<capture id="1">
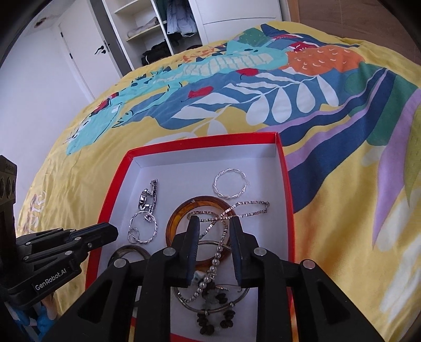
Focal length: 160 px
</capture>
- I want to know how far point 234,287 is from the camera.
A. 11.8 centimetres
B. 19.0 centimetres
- A. 11.8 centimetres
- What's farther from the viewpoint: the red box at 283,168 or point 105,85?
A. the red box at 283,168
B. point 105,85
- B. point 105,85
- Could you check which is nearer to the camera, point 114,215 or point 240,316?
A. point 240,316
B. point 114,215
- A. point 240,316
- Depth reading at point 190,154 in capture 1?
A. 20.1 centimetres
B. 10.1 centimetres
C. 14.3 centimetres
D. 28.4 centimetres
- A. 20.1 centimetres
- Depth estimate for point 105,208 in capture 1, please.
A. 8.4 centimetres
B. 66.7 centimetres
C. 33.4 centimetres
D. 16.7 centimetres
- D. 16.7 centimetres
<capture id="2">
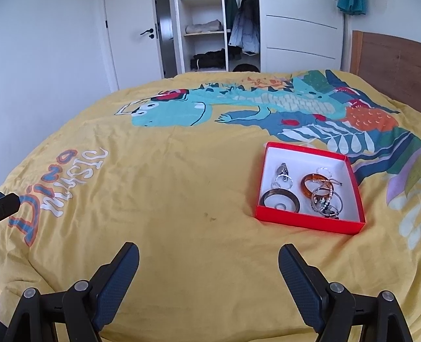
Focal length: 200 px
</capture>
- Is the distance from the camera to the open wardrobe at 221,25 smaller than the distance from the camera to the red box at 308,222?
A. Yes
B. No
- B. No
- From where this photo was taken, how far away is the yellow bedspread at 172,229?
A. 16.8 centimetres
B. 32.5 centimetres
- B. 32.5 centimetres
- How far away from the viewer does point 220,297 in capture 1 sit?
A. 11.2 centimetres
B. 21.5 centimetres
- A. 11.2 centimetres
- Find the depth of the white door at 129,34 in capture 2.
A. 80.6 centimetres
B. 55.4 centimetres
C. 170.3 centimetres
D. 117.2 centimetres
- C. 170.3 centimetres
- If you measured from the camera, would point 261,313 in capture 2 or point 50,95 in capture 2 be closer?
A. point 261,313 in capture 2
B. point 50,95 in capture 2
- A. point 261,313 in capture 2
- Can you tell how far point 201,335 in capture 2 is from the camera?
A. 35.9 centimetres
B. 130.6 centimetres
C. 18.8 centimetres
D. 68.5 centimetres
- C. 18.8 centimetres
